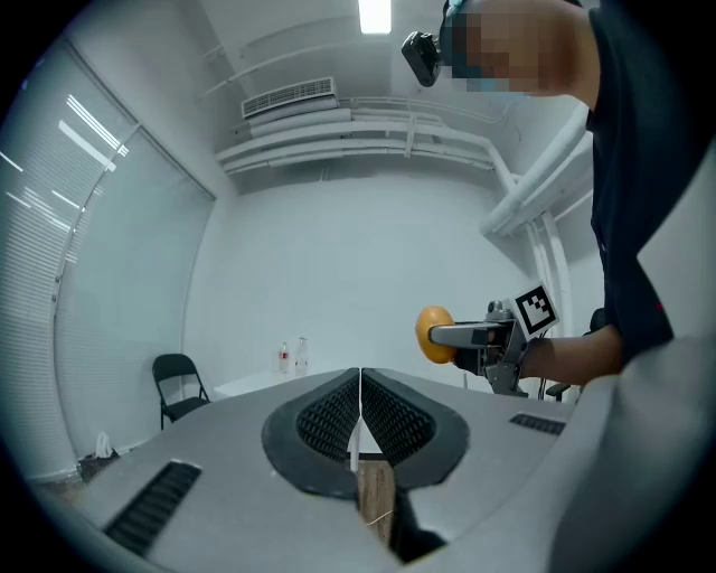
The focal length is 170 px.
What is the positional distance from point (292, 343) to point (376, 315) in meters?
0.729

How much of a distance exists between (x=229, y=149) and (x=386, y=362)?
2.610 metres

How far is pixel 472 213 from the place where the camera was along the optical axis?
1.541m

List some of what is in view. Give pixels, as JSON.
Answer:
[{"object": "orange", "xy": [434, 318]}]

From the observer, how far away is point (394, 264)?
56.21 inches

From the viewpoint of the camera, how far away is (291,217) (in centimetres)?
162.6

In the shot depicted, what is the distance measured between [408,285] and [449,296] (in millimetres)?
362

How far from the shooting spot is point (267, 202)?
1.719m

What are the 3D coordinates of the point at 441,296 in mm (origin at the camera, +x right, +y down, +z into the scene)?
(688, 83, 1339)

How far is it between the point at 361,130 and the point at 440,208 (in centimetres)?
108.8

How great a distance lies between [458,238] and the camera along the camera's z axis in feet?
4.815

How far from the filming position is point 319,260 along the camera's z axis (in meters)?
1.479

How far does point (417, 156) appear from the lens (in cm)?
178.3

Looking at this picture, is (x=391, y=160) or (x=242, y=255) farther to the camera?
(x=391, y=160)

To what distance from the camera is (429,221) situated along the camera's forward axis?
1.527 metres

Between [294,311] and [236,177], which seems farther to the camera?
[236,177]

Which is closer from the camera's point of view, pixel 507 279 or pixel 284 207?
pixel 507 279

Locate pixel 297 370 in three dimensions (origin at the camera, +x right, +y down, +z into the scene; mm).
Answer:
(-506, 688, 1236)
